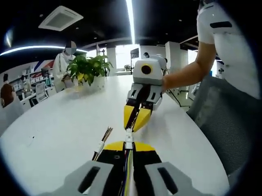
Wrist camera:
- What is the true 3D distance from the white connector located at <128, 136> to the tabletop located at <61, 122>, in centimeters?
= 30.6
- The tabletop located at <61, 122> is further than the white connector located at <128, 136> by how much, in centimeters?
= 13.2
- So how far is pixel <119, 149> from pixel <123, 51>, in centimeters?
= 585.1
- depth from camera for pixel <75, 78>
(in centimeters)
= 62.5
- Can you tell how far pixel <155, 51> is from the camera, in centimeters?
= 471.7
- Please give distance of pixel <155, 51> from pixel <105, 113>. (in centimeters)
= 573.8
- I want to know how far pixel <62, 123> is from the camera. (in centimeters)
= 25.9
